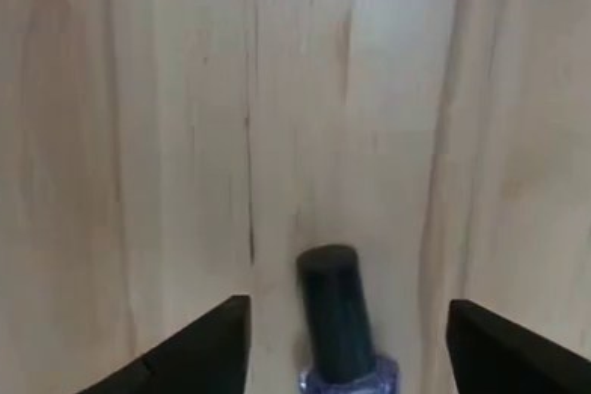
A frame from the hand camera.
How far must I push the gripper forward so the fingertips line up with the dark cap near (347, 367) in mm? A rough figure will do.
8 millimeters
In the camera's picture, would you move the gripper up or down to point at the dark cap near (347, 367)?
down
